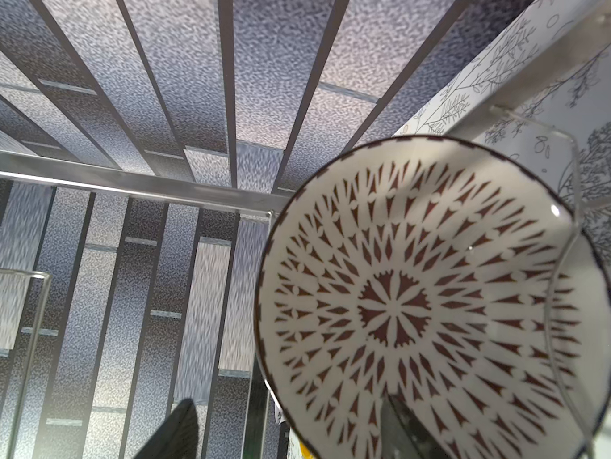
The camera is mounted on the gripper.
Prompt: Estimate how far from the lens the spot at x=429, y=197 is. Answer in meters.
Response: Estimated at 0.128 m.

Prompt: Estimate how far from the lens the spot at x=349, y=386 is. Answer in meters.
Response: Estimated at 0.109 m.

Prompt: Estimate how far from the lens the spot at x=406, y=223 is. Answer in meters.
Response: Estimated at 0.131 m.

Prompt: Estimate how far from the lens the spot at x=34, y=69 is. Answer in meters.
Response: Estimated at 0.363 m.

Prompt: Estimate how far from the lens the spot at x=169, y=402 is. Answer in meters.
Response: Estimated at 0.649 m.

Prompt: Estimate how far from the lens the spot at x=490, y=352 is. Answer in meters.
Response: Estimated at 0.117 m.

